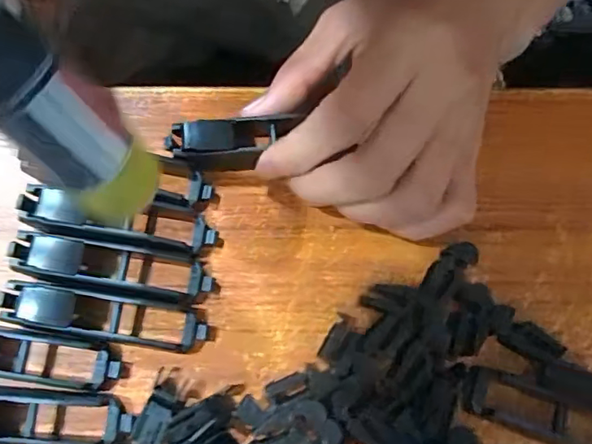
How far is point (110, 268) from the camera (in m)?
0.195
